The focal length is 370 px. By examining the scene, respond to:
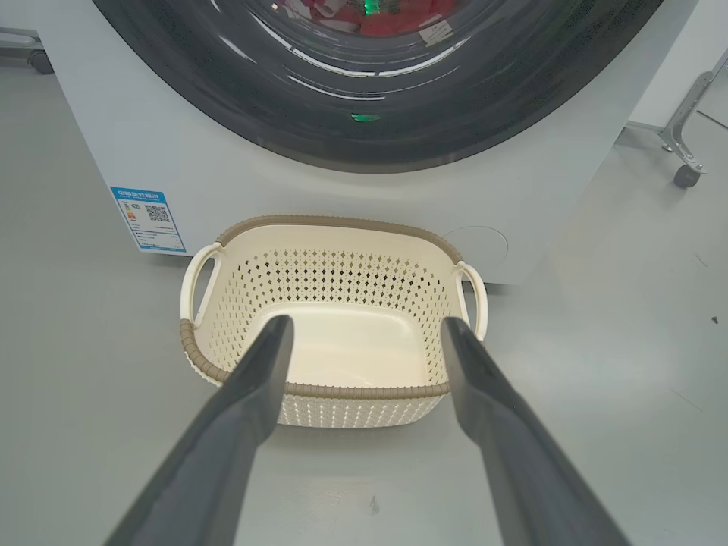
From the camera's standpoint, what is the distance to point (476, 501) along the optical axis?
387 millimetres

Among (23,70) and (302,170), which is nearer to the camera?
(302,170)

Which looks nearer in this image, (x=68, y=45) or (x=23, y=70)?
(x=68, y=45)

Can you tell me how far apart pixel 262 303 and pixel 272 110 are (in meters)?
0.254

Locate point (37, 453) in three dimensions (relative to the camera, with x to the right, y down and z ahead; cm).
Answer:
(-33.9, 18.7, 37.1)

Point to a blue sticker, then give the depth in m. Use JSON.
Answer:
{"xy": [149, 218], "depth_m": 0.495}

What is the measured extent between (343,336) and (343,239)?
13.5 cm

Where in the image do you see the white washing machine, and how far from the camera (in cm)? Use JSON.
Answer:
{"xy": [116, 130], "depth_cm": 40.5}

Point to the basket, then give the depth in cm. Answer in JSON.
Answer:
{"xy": [343, 222], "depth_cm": 46.3}

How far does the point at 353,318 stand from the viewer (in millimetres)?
531

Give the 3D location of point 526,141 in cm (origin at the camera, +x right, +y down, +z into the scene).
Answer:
(17.5, -14.2, 40.2)

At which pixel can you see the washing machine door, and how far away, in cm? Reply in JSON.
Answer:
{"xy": [374, 143], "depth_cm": 36.3}

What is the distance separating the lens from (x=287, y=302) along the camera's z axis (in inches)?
20.64

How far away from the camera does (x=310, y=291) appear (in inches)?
20.60

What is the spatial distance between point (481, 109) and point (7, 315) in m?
0.619

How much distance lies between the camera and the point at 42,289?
508 mm

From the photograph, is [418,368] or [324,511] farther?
[418,368]

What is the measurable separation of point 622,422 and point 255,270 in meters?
0.522

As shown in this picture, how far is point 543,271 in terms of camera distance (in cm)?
65.2

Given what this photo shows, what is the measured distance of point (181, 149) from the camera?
16.49 inches

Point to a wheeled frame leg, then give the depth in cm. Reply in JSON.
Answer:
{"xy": [685, 177], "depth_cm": 91.3}

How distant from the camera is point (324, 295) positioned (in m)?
0.528
